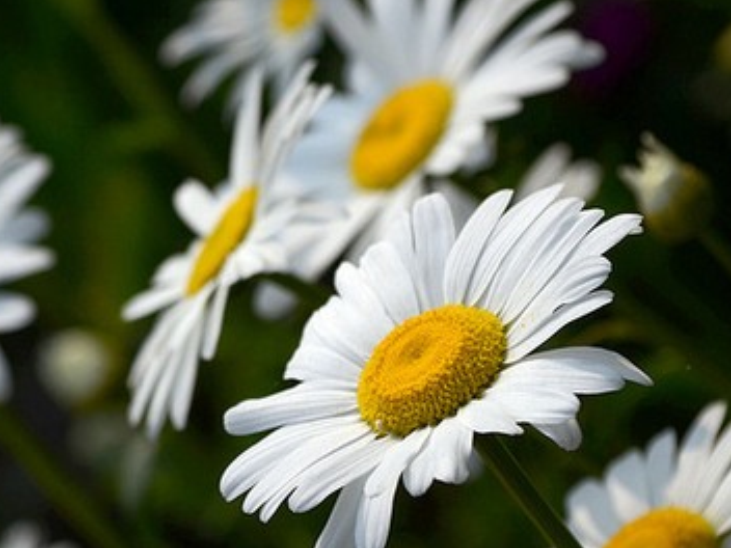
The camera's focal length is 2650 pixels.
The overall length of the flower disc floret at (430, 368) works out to 0.019 metres.
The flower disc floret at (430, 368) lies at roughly 0.296 metres from the camera.
